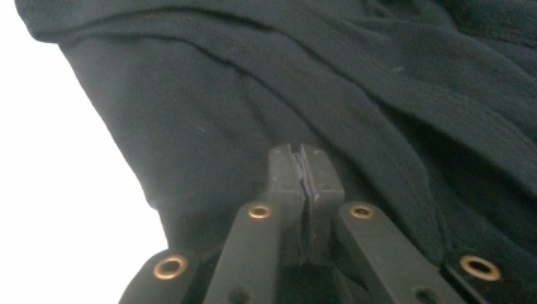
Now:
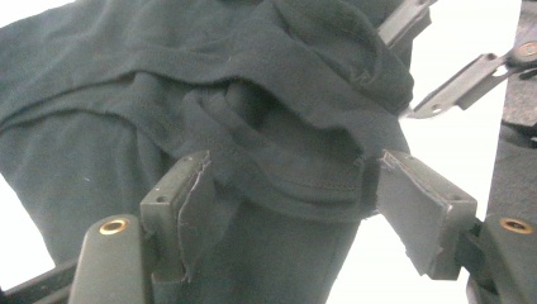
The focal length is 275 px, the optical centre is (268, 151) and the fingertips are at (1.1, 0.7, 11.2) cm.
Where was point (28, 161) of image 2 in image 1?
[123, 88]
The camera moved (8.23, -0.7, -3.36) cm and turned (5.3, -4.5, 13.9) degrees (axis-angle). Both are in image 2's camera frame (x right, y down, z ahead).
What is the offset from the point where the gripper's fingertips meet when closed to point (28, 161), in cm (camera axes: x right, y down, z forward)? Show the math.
In image 1: (123, 88)
Lens distortion: small
Corrected for the turn = (123, 88) rotated by (-5.3, 4.5, -13.9) degrees = (144, 148)
Shift in x = 144 - 28 = 116 px
Pixels from centre = 144 - 268 = -124 px
Depth = (focal length * move right - pixels from centre * move ahead) / shift = (275 * 8.23 - (-124) * (-3.36)) / 116 = (2263.25 - 416.64) / 116 = 1846.61 / 116 = 15.9 cm
Right of the camera = (x - centre x) * depth / focal length = (28 - 268) * 15.9 / 275 = -13.9 cm
Down from the camera = (y - centre y) * depth / focal length = (161 - 151) * 15.9 / 275 = 0.6 cm
Offset = (right, down, depth) - fingertips = (-13.9, 0.6, 15.9) - (1.1, 0.7, 11.2) = (-15.0, -0.1, 4.7) cm
Is that point where the fingertips would close? no
